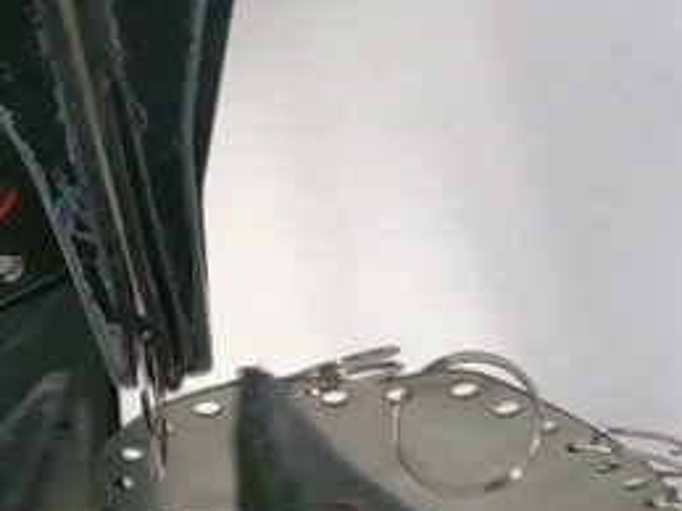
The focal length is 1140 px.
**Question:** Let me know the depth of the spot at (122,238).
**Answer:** The depth is 15.4 centimetres.

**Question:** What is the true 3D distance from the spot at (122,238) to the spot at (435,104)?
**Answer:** They're about 33.1 centimetres apart.

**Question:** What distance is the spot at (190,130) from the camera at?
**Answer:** Approximately 15.3 centimetres.

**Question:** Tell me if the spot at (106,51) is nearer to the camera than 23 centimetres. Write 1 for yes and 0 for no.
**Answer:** 1

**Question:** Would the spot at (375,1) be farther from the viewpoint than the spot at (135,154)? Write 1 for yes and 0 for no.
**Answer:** 1

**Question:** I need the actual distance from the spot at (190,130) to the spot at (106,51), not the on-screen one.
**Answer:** Roughly 1.8 centimetres in a straight line.

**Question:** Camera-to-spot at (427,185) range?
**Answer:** The camera is 45.5 centimetres from the spot at (427,185).

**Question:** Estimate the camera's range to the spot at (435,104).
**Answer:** About 47.2 centimetres from the camera.

